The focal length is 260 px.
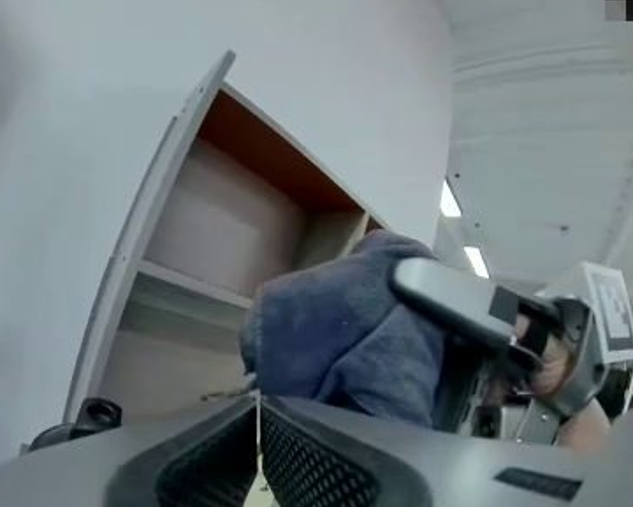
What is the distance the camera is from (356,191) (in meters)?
0.648

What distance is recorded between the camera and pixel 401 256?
0.558 ft

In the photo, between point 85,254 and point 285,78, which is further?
point 285,78

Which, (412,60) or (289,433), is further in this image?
(412,60)

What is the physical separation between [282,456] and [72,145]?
40.0 cm

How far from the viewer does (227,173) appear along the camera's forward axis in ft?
1.337

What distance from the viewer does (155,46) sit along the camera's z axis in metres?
0.296

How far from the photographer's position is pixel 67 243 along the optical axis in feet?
0.809

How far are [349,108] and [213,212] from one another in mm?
435

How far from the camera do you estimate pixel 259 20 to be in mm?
417

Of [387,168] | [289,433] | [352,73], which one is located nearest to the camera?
[289,433]

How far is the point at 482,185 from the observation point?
8.720ft

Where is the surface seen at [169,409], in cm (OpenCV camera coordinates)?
(-23.6, 26.4, 35.6)

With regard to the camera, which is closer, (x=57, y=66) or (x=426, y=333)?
(x=426, y=333)

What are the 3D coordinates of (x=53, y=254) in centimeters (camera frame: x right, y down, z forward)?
(-32.7, -0.3, 23.4)

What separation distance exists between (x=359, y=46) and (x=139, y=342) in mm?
857

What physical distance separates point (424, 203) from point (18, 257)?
3.520 ft

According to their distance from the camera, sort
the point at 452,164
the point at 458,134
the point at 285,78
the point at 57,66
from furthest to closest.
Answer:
the point at 452,164
the point at 458,134
the point at 285,78
the point at 57,66

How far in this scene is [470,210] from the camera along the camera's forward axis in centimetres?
315.1

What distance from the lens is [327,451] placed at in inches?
2.69

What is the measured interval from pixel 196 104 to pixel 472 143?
260.9 centimetres

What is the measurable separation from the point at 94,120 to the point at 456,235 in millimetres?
4240

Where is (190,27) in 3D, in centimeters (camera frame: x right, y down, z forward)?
(-18.6, -37.8, 32.9)
